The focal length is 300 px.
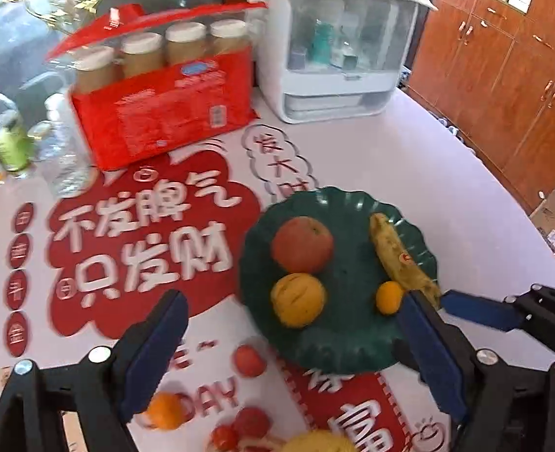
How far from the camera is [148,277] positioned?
334 mm

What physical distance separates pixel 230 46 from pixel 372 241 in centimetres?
33.7

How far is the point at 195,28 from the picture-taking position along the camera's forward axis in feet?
1.117

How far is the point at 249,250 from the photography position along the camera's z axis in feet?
1.107

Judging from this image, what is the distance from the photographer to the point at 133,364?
72 millimetres

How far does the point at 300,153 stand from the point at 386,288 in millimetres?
263

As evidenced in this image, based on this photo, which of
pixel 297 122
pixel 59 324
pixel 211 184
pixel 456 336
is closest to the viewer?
pixel 456 336

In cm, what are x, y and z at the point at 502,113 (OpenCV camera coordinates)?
(133.9, -66.0, 133.0)

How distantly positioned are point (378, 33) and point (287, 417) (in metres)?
0.564

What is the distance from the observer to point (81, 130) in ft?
1.178

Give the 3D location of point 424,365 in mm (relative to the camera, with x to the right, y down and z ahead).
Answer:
(48, 46, 83)

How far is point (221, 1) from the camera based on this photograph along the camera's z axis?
444mm

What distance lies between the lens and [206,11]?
0.333m

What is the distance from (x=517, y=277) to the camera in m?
0.356

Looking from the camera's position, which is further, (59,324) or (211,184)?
(211,184)

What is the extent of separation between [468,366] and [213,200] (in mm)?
378

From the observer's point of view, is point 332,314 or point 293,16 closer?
point 332,314
